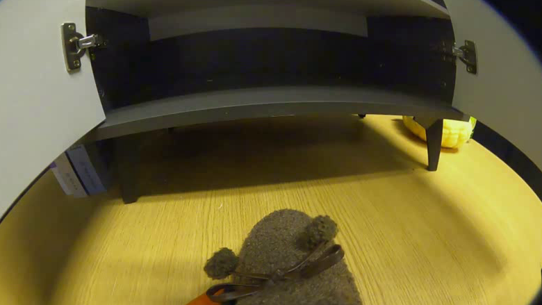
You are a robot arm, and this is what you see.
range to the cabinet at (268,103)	19.7 centimeters
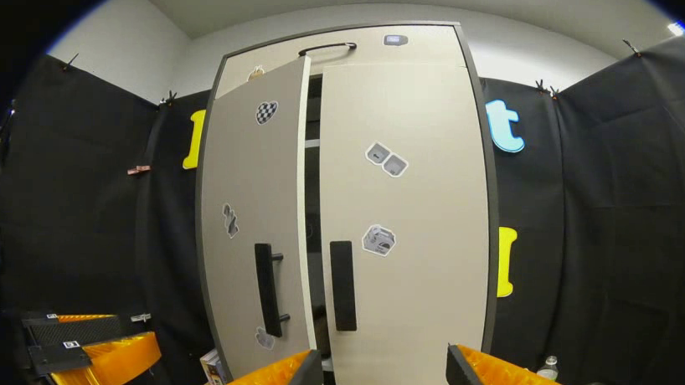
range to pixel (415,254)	36.8 centimeters
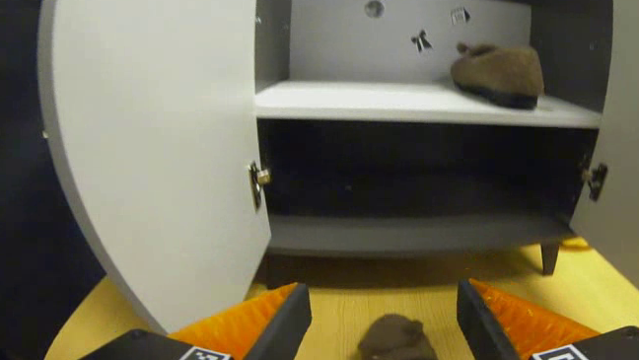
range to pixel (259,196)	38.9 centimeters
